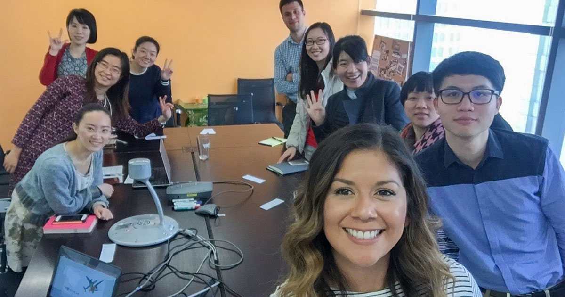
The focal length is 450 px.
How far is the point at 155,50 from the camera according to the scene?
3.64 meters

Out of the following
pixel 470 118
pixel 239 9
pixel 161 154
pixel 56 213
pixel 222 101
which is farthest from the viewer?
pixel 239 9

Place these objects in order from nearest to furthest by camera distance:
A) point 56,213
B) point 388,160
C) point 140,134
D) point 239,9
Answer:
point 388,160 → point 56,213 → point 140,134 → point 239,9

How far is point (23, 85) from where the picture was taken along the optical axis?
198 inches

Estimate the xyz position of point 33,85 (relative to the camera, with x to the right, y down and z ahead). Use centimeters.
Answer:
(-282, -72, 504)

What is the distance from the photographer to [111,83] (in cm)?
283

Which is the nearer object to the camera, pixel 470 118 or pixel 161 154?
pixel 470 118

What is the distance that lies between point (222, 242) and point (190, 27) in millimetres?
3993

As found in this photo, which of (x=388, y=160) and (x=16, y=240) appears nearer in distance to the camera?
(x=388, y=160)

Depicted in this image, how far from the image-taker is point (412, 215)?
3.88ft

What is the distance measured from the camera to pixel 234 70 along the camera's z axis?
557 cm

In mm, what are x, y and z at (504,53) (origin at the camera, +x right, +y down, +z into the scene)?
(1624, -696, 3266)

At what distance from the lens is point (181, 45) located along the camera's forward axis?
17.4 ft

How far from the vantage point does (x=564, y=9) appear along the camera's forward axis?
2504 millimetres

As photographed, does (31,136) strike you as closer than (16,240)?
No

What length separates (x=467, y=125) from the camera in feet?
4.88

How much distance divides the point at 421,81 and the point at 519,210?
31.0 inches

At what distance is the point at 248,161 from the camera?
291 cm

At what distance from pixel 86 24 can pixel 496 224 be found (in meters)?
3.37

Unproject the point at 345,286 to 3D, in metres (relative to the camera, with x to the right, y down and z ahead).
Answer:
(0.16, 0.36, 1.16)

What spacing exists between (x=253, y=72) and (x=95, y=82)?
297 centimetres

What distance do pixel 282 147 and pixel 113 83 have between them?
4.02 ft

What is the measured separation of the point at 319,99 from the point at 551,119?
4.52 feet
